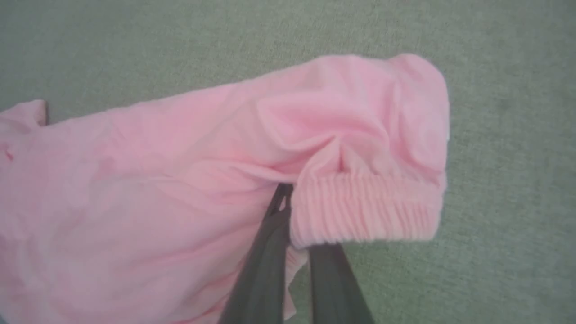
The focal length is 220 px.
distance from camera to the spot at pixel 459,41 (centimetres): 12.7
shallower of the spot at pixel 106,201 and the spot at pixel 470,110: spot at pixel 470,110
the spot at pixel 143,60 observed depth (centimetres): 16.7
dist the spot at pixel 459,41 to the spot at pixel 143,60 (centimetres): 21.5
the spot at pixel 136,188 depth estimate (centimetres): 13.7
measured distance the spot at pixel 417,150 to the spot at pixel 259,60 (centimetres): 11.0
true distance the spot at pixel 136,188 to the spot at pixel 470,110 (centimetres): 19.9
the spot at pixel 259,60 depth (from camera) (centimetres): 14.7
